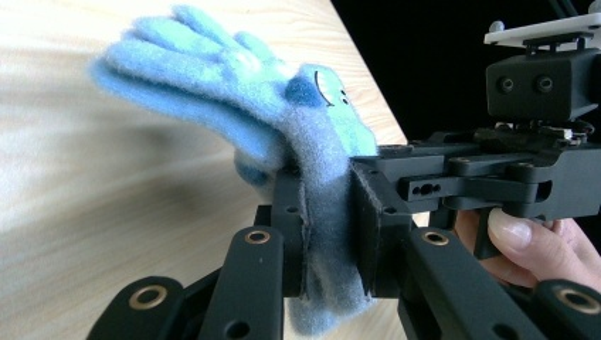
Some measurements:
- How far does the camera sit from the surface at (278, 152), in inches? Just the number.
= 3.6
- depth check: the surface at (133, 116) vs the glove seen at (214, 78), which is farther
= surface at (133, 116)
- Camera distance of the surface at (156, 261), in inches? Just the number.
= 5.1
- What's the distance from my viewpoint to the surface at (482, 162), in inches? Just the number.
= 4.8
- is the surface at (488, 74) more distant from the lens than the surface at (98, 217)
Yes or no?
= Yes.
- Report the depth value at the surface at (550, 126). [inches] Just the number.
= 6.1
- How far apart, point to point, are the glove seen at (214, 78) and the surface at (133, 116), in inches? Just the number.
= 3.4
